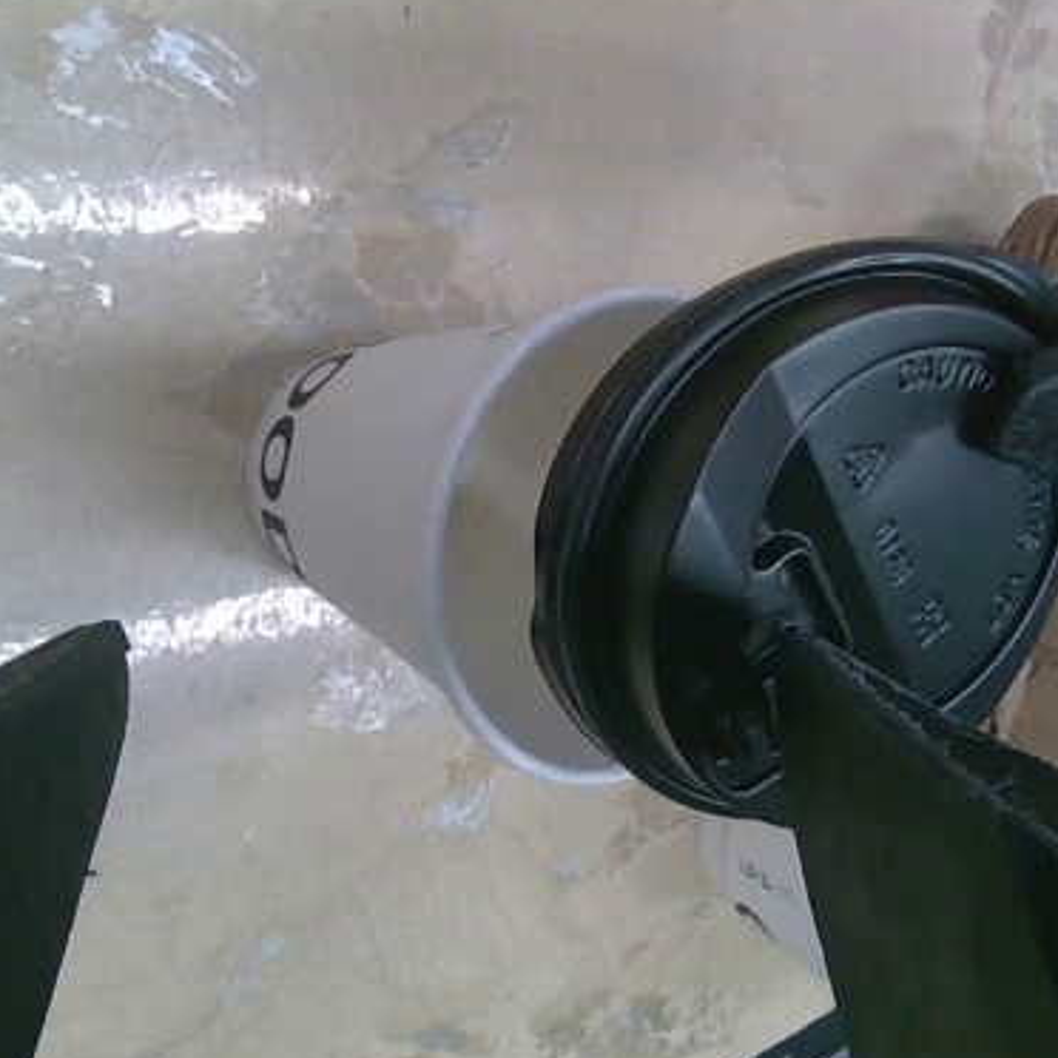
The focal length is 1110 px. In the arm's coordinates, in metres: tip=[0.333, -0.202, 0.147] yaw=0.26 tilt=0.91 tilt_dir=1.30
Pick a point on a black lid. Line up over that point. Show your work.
Black lid: pixel (769, 473)
Going straight down, the gripper lands at: (150, 528)
Gap right in the image ~ 0.031 m
Gap up in the image ~ 0.025 m
Image right, in the arm's axes = (cos(yaw), sin(yaw)) = (cos(0.26), sin(0.26)) = (0.966, 0.257)
Image up, in the arm's axes = (-sin(yaw), cos(yaw)) = (-0.257, 0.966)
Move = gap right * image right + gap up * image up = 0.031 * (0.966, 0.257) + 0.025 * (-0.257, 0.966) = (0.024, 0.032) m
New position = tip + move = (0.333, -0.202) + (0.024, 0.032) = (0.357, -0.170) m
Distance to move = sqrt(0.024**2 + 0.032**2) = 0.040 m
Lined up before the move (within 0.02 m)? 0.040 >= 0.02, so no
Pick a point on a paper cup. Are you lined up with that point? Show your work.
Paper cup: pixel (405, 453)
Going straight down, the gripper lands at: (150, 528)
Gap right in the image ~ 0.014 m
Gap up in the image ~ 0.023 m
Image right, in the arm's axes = (cos(yaw), sin(yaw)) = (cos(0.26), sin(0.26)) = (0.966, 0.257)
Image up, in the arm's axes = (-sin(yaw), cos(yaw)) = (-0.257, 0.966)
Move = gap right * image right + gap up * image up = 0.014 * (0.966, 0.257) + 0.023 * (-0.257, 0.966) = (0.008, 0.026) m
New position = tip + move = (0.333, -0.202) + (0.008, 0.026) = (0.341, -0.176) m
Distance to move = sqrt(0.008**2 + 0.026**2) = 0.027 m
Lined up (within 0.02 m)? 0.027 >= 0.02, so no
